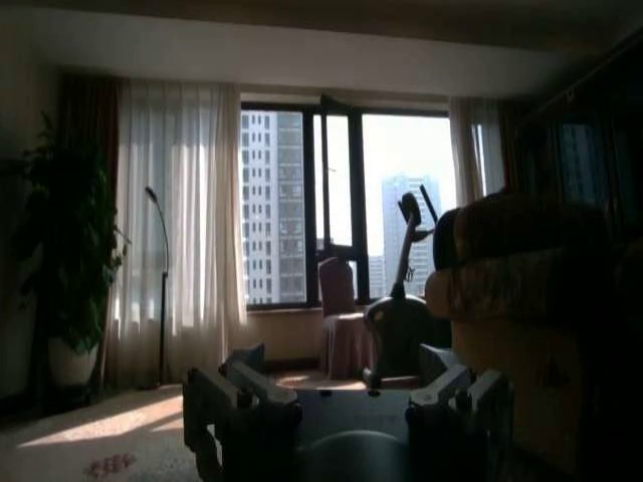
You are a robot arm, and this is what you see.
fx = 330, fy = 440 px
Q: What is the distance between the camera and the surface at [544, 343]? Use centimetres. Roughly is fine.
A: 129 centimetres
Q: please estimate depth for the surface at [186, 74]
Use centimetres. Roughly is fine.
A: 339 centimetres
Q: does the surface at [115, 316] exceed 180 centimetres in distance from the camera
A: Yes
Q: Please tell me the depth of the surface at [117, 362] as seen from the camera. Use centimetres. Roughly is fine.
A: 316 centimetres
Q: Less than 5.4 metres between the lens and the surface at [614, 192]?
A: Yes
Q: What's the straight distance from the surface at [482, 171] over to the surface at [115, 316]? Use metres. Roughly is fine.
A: 4.26 metres
